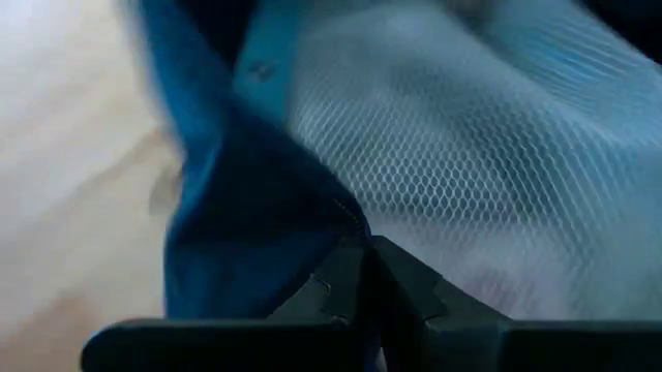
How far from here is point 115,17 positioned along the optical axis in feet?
0.813

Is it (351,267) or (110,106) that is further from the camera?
(110,106)

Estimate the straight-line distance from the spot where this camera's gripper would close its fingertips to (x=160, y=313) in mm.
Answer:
133

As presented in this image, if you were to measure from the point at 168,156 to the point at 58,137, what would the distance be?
0.076 metres

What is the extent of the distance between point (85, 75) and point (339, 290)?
0.259m

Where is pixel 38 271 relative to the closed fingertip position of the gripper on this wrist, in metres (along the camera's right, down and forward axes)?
(-0.176, 0.027, 0.077)

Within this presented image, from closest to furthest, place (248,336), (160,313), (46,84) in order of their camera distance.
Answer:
(248,336) < (160,313) < (46,84)

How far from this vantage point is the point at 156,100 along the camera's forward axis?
22.3cm

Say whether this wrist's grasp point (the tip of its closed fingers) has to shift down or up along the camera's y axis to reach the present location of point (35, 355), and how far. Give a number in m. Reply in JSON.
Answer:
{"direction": "down", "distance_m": 0.067}

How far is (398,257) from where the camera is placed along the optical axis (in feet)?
0.276

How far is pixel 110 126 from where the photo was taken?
0.217m

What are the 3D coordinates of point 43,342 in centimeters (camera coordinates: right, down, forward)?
(-15.2, 8.0, 17.4)

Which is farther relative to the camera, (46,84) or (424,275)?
(46,84)

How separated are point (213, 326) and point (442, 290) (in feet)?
0.157

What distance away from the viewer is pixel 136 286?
0.600ft

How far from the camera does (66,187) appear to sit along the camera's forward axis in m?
0.203

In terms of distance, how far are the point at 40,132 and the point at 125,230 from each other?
0.314 feet

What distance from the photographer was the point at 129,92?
22.5cm

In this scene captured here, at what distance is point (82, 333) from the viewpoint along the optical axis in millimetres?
176

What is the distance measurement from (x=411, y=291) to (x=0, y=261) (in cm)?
24.0

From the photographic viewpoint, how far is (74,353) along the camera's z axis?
0.173 meters

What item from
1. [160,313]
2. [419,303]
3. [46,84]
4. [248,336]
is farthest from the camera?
[46,84]

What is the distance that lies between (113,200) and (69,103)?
0.083m

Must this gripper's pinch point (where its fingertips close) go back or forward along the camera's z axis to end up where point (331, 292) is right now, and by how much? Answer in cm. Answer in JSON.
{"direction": "back", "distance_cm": 4.4}

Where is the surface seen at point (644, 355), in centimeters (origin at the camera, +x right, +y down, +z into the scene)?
(3.3, 1.8, 3.6)

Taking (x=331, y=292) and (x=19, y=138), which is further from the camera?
(x=19, y=138)

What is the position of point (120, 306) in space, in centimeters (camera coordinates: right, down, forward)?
(-11.6, 6.3, 18.0)
